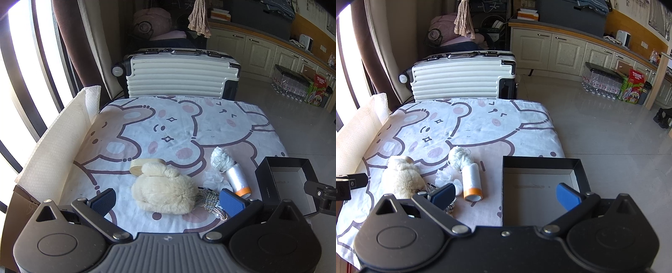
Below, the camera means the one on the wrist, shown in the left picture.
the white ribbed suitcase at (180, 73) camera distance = 569 millimeters
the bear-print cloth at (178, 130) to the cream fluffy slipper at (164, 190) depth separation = 216 millimeters
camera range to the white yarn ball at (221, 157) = 373 millimeters
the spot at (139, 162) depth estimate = 376 millimeters
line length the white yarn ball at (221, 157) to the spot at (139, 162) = 203 millimeters
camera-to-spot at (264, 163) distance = 347 millimeters
